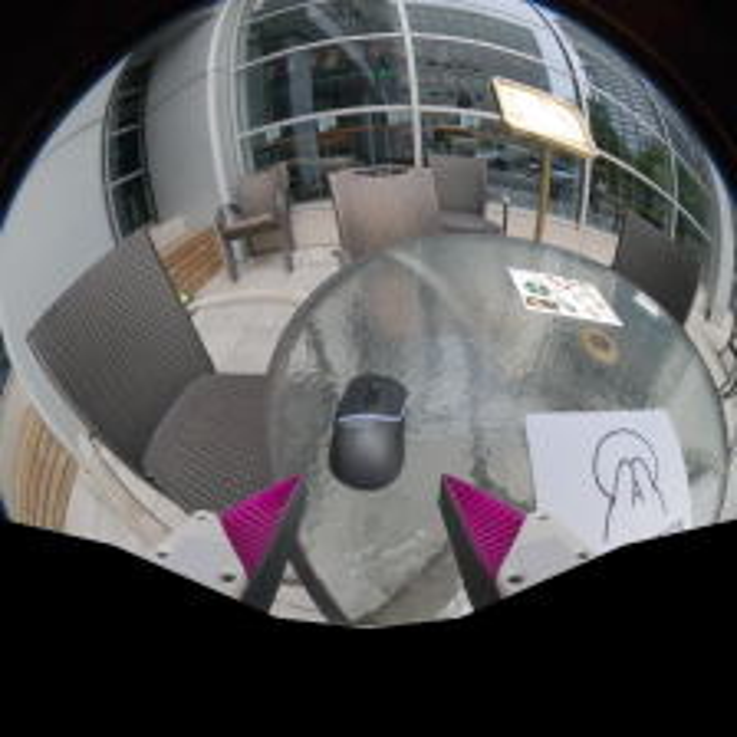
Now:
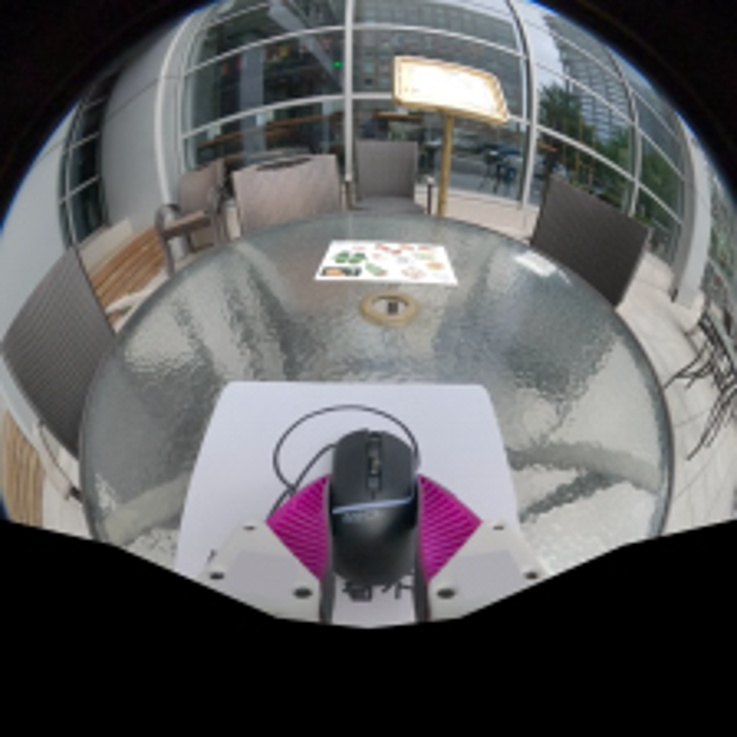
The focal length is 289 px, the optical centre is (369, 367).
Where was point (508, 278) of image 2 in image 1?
[641, 319]
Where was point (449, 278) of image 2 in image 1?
[613, 318]
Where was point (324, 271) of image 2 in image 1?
[528, 301]
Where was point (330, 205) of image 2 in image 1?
[430, 219]
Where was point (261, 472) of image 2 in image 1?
[588, 489]
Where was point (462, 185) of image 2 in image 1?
[524, 204]
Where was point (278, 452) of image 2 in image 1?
[595, 472]
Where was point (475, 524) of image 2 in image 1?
on the gripper
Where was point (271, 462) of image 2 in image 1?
[594, 481]
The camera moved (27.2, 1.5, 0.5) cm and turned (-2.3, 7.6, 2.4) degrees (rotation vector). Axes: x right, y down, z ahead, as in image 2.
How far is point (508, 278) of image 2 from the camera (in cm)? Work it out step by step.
Match in image 1: (641, 319)
Lens distortion: too large to triangulate
Depth by eye ≈ 43.6 cm
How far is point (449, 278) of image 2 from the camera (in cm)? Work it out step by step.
Match in image 1: (613, 318)
Lens distortion: too large to triangulate
Depth by eye ≈ 42.4 cm
